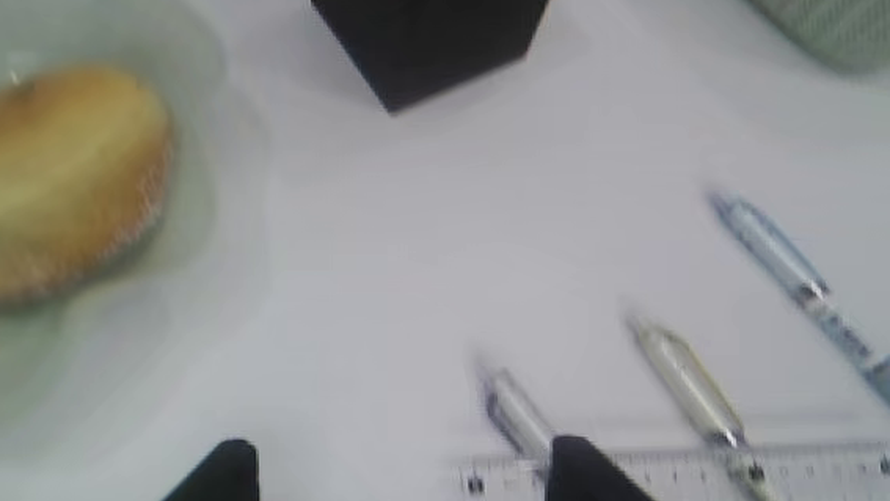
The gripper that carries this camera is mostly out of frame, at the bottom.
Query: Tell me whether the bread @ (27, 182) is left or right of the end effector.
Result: Left.
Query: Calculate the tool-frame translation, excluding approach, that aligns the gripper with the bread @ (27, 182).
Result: 106 mm left, 22 mm up.
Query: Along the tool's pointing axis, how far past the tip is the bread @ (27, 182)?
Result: 115 mm.
